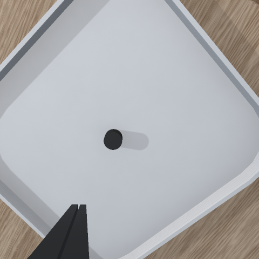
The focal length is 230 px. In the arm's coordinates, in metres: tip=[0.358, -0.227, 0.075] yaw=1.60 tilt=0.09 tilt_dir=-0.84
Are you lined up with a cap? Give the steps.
Cap: at (112, 139)
Going straight down, the gripper lands at: (109, 127)
Error right in the image: about 0.006 m
Error up in the image: about -0.009 m
Image right, in the arm's axes = (cos(yaw), sin(yaw)) = (cos(1.60), sin(1.60)) = (-0.029, 1.000)
Image up, in the arm's axes = (-sin(yaw), cos(yaw)) = (-1.000, -0.029)
Move = error right * image right + error up * image up = 0.006 * (-0.029, 1.000) + (-0.009) * (-1.000, -0.029) = (0.009, 0.006) m
Goal = tip + move = (0.358, -0.227) + (0.009, 0.006) = (0.367, -0.221) m
Distance to move = sqrt(0.009^2 + 0.006^2) = 0.011 m
Lined up (within 0.02 m)? 0.011 < 0.02, so yes
